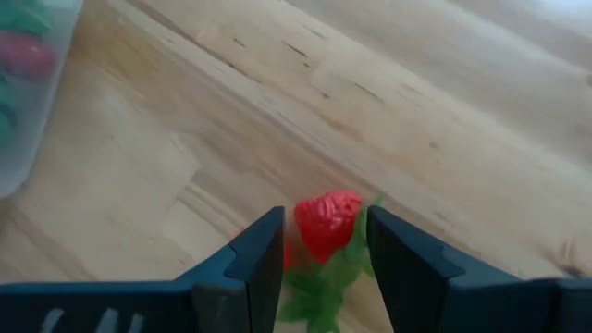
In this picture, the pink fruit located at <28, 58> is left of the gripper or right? Left
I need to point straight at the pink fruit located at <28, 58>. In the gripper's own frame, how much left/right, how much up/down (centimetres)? Left by 15.3 centimetres, up by 5.5 centimetres
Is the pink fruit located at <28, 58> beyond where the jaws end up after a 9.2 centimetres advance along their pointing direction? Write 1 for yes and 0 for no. 0
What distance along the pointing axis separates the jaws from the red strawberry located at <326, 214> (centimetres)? About 1.4 centimetres
